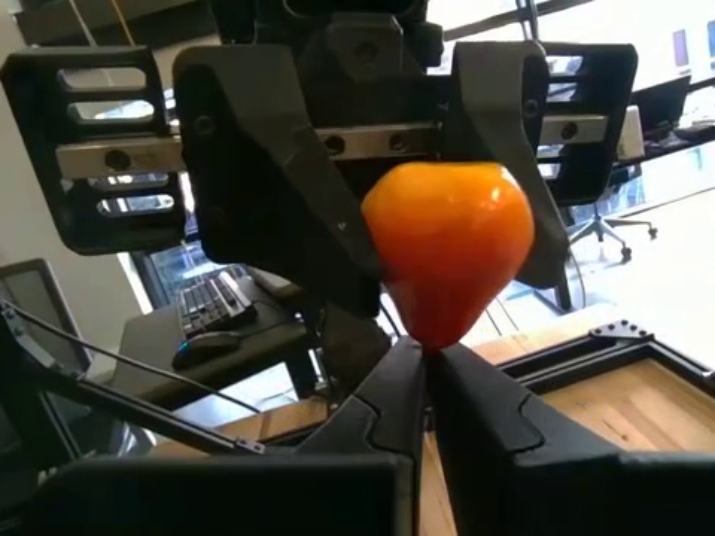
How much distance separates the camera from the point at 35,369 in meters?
0.541

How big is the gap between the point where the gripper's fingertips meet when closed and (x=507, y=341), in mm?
683

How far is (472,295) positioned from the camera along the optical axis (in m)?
0.079

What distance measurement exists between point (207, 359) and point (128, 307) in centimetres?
289.8

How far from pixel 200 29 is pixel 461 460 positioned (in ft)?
12.281

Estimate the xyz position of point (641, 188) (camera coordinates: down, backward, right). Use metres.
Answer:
(-0.614, -3.567, 2.188)

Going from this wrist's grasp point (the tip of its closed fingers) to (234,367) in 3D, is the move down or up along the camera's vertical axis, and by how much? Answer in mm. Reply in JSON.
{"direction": "down", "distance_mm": 158}

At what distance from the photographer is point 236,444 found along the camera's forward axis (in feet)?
1.945

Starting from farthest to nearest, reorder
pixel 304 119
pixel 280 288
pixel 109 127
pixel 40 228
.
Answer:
pixel 40 228 > pixel 280 288 > pixel 109 127 > pixel 304 119

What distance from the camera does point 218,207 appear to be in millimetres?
135

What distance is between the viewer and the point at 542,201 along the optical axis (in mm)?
94

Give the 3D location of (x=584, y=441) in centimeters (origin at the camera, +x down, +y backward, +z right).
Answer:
(2.2, -5.9, 2.9)

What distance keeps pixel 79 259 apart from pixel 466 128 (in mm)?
3732

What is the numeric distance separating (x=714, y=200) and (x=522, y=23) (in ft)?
6.701

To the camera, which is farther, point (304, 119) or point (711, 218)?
point (711, 218)

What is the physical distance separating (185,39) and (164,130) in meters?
3.610

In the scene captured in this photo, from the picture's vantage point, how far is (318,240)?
0.307 feet

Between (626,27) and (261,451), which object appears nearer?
(261,451)

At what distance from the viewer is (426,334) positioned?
89mm

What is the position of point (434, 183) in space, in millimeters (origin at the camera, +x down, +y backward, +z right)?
(-14, -78, 13)

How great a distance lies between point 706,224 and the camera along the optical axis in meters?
3.190

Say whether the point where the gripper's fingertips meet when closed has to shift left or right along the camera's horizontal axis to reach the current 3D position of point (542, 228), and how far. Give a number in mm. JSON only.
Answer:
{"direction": "right", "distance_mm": 17}

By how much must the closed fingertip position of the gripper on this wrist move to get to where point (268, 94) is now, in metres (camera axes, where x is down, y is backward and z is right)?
(-0.061, -0.011, -0.039)

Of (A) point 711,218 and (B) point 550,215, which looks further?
(A) point 711,218

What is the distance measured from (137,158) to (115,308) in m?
3.692

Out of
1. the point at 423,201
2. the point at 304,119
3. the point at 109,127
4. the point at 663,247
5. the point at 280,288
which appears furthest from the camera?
the point at 663,247

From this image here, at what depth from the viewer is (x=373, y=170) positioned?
0.159m
